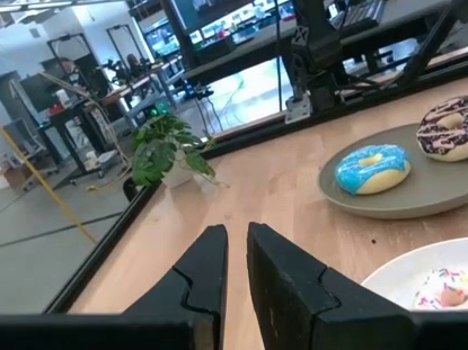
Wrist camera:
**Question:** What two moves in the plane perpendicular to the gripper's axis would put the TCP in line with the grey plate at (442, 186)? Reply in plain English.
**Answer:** To center the grey plate at (442, 186) on the tool axis, the gripper moves 23.5 centimeters to the right and 8.6 centimeters down.

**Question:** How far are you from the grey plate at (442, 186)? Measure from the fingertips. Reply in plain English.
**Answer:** The distance separating the grey plate from the fingertips is 34.9 centimeters.

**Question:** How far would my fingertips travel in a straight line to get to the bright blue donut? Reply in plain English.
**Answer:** The distance separating the bright blue donut from the fingertips is 34.5 centimeters.

